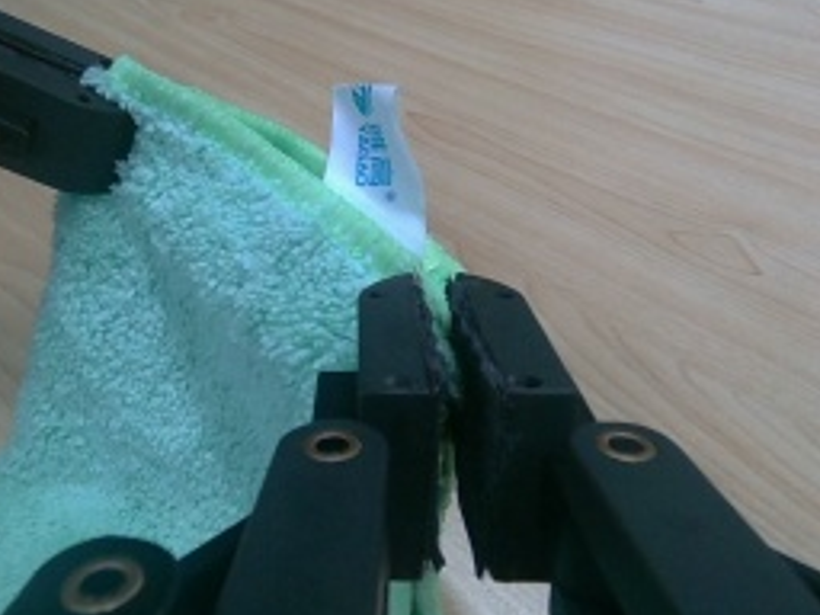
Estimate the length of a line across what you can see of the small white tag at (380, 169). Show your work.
True size ≈ 1.3 cm
Edges: (328, 169), (418, 169)
Size in pixels = 418 − 328 = 90 px
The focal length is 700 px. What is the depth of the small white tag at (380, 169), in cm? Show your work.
Distance = focal length × true size ÷ size in pixels = 700 × 1.3 ÷ 90 = 10.1 cm
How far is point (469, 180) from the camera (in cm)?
27.2
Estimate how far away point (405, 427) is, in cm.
7.3
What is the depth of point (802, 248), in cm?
23.1
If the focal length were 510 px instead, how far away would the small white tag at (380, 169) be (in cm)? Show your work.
Distance = focal length × true size ÷ size in pixels = 510 × 1.3 ÷ 90 = 7.4 cm
